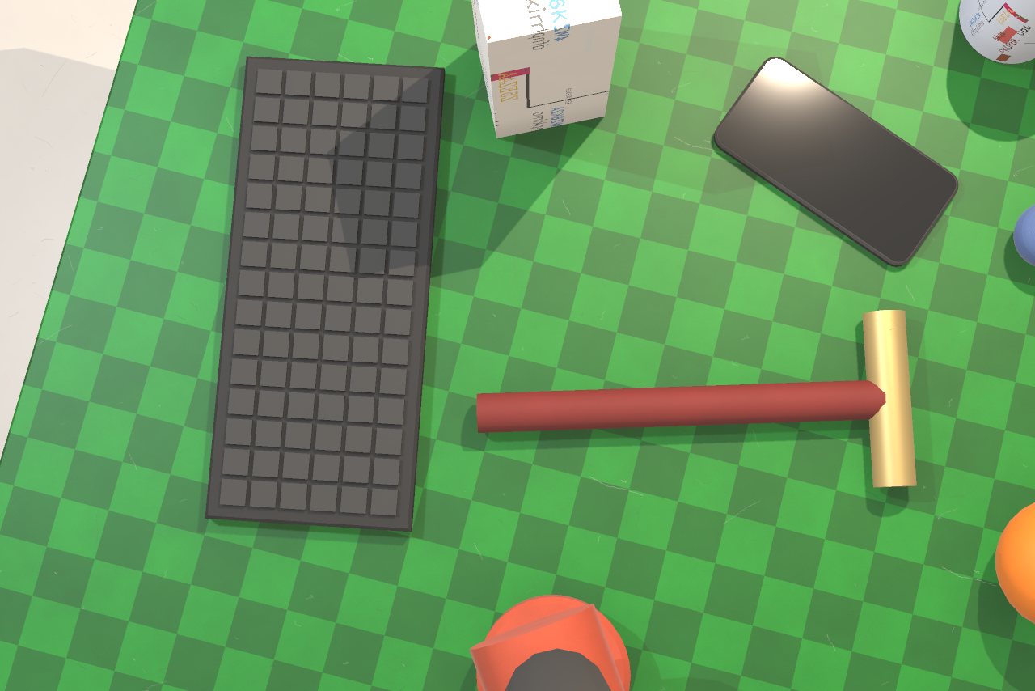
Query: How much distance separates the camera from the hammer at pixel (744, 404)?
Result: roughly 89.6 cm
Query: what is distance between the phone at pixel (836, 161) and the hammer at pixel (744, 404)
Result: roughly 17.3 cm
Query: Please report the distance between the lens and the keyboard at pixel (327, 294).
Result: roughly 91.9 cm
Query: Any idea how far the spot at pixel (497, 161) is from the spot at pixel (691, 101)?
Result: roughly 13.4 cm
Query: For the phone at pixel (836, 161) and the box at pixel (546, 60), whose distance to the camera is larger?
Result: the phone
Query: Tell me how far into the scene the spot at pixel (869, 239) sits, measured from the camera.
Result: roughly 92.5 cm
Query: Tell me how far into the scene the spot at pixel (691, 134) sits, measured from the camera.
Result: roughly 94.3 cm
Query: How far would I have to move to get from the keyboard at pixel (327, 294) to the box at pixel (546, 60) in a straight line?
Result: roughly 22.0 cm
